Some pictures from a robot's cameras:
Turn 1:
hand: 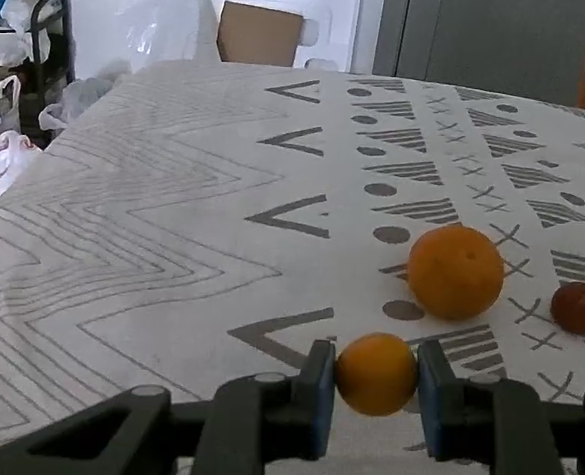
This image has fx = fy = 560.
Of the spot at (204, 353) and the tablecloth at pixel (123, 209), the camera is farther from the tablecloth at pixel (123, 209).
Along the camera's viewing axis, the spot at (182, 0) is 143.6 cm out.
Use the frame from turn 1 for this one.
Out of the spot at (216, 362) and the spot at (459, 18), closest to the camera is the spot at (216, 362).
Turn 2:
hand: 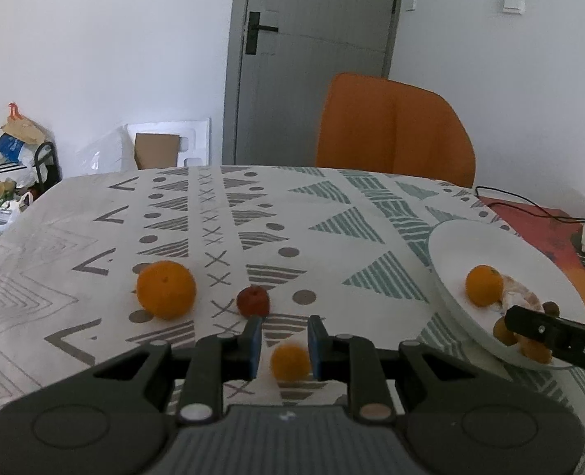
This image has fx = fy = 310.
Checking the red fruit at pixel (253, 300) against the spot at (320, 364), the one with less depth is the spot at (320, 364).
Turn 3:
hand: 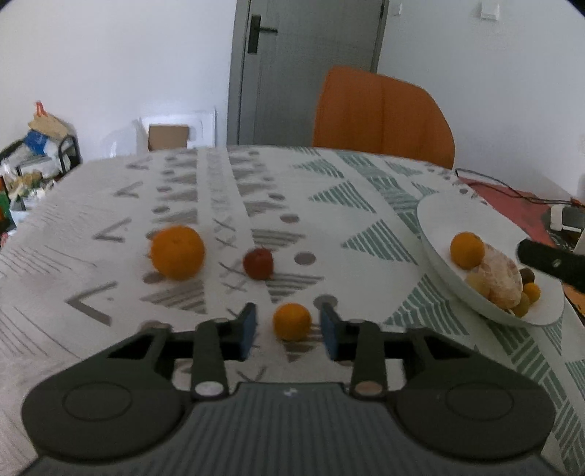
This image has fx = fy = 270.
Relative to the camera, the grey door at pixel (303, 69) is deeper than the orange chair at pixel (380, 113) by 65.4 cm.
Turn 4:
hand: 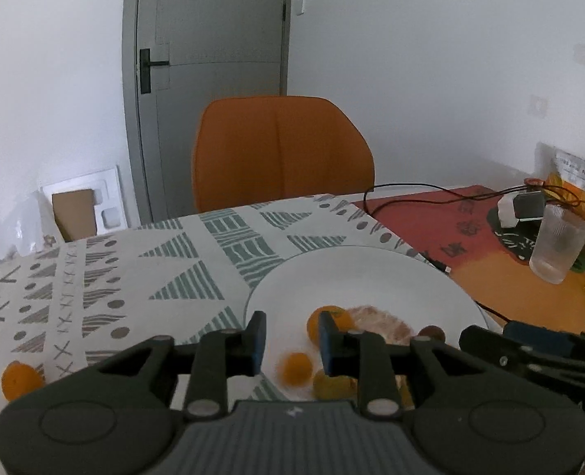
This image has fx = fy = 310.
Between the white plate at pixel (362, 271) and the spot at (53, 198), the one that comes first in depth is the white plate at pixel (362, 271).
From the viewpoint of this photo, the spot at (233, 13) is 125.4 cm away.
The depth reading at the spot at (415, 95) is 87.2 cm.
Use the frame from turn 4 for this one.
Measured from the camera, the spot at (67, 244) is 36.6 cm away.
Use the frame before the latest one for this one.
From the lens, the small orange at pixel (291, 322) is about 15.6 cm away.
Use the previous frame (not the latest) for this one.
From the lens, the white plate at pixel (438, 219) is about 26.6 cm away.
